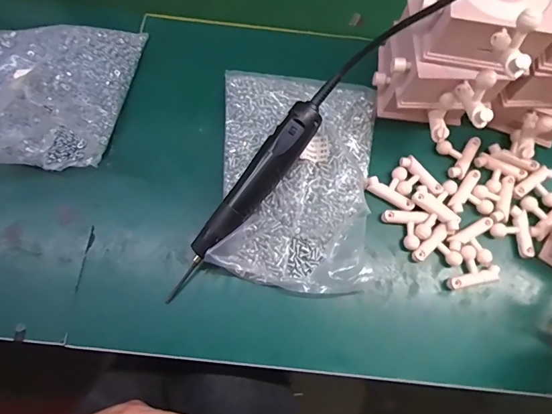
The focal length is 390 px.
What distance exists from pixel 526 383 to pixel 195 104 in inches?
20.73

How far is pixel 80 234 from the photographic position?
454 mm

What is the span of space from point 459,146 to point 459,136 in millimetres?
13

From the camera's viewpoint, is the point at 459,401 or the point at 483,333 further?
the point at 459,401

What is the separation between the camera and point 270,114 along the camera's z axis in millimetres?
478

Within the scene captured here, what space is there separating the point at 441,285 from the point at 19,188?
505mm

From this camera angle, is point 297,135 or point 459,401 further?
point 459,401

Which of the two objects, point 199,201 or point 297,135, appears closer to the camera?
point 297,135

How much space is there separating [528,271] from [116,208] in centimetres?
49.3

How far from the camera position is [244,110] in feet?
1.58

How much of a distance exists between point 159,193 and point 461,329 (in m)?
0.39

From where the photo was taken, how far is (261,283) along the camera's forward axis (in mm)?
445

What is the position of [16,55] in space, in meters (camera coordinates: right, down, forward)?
(-0.304, -0.177, 0.460)

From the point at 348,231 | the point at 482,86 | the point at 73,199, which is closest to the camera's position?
the point at 482,86

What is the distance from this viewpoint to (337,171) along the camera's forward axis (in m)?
0.46

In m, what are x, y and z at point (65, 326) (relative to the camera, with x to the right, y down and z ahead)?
(-0.228, 0.130, 0.426)

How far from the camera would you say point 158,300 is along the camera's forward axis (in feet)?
1.43

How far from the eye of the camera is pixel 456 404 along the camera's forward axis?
102.9 cm

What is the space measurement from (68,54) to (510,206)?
55.8 cm

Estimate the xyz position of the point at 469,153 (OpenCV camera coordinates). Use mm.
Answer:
(242, -67, 491)

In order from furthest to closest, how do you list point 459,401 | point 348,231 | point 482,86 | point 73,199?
1. point 459,401
2. point 73,199
3. point 348,231
4. point 482,86

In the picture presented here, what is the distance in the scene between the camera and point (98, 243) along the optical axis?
45.2cm

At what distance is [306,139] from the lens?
0.41 metres
